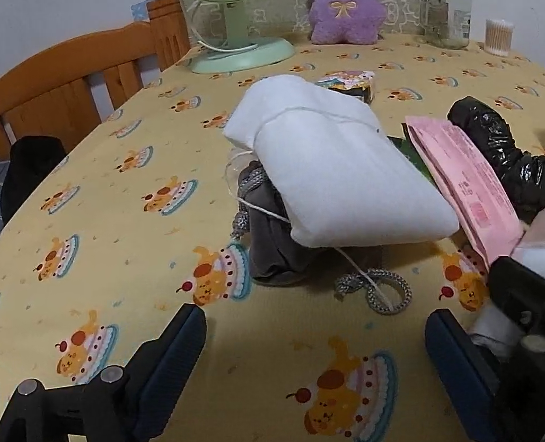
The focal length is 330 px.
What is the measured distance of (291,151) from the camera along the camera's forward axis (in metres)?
0.108

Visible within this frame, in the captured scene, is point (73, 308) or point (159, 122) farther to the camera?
point (159, 122)

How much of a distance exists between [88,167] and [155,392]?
259mm

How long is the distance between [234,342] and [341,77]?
248 millimetres

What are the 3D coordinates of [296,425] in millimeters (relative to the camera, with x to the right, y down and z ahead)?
(6, 68, 93)

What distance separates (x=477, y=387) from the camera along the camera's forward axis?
6.0cm

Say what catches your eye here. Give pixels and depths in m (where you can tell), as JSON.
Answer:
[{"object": "pack", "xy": [541, 261], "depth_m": 0.100}, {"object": "folded white towel", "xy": [343, 174], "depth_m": 0.102}, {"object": "wooden chair", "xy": [61, 94], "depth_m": 0.691}, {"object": "yellow tablecloth", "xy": [258, 379], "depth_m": 0.108}, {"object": "glass jar", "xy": [447, 9]}, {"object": "cotton swab tub", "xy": [499, 36], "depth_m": 0.425}]

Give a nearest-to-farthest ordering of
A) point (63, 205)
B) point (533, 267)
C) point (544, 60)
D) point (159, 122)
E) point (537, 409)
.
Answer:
point (537, 409), point (533, 267), point (63, 205), point (159, 122), point (544, 60)

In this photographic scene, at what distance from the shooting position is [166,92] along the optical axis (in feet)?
1.326

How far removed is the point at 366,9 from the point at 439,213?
1.666 feet

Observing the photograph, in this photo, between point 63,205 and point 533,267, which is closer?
point 533,267

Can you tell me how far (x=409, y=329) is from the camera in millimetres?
113

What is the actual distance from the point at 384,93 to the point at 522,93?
18.8cm

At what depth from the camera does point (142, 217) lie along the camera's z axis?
0.196 m

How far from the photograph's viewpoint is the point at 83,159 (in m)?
0.285

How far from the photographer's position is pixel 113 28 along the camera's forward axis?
1.963 ft

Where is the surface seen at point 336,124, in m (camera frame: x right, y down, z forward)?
(0.024, -0.038, 0.121)

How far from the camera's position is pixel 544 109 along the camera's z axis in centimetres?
25.1
